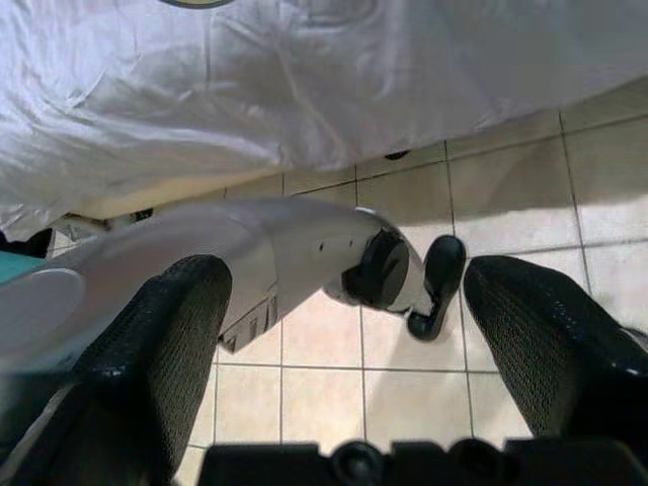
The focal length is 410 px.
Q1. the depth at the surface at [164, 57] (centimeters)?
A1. About 49 centimeters from the camera.

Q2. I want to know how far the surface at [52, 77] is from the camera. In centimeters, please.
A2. I'd estimate 61 centimeters.

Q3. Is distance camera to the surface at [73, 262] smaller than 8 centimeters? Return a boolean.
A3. False

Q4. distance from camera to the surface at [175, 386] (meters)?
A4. About 0.07 meters from the camera.

